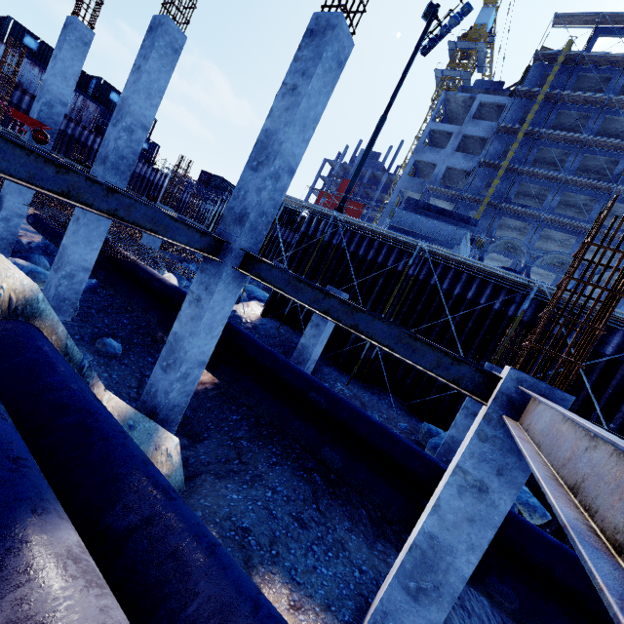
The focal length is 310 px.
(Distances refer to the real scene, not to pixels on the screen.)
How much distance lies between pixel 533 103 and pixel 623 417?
37.5 metres

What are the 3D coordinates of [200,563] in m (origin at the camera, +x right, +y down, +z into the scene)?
(-0.82, 1.85, 2.29)

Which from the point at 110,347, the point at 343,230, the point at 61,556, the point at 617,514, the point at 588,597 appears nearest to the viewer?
the point at 617,514

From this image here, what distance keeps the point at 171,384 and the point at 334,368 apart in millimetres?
9141

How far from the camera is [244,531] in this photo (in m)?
5.01

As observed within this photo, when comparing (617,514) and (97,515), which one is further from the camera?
(97,515)

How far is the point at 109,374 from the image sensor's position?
8734 millimetres

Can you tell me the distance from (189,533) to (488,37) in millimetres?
69524

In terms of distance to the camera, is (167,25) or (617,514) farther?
(167,25)

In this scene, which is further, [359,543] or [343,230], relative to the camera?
[343,230]

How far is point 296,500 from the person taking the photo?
19.4 feet

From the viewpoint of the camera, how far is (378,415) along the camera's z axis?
10.9m

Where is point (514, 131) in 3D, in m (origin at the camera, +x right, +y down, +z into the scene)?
(21.52, -19.24, 33.19)

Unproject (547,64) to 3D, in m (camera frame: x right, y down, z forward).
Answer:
(25.05, -26.29, 33.19)

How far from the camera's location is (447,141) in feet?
131

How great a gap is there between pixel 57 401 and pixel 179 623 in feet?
7.84

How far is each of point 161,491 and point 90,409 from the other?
1.26 m

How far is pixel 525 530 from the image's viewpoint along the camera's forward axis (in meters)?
5.09

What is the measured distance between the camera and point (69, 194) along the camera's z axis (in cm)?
350

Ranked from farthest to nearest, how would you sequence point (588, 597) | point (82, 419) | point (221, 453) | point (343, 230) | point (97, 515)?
point (343, 230), point (221, 453), point (588, 597), point (82, 419), point (97, 515)

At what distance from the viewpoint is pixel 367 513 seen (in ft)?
21.5

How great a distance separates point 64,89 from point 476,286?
1587 cm

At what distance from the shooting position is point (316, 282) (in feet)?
50.5
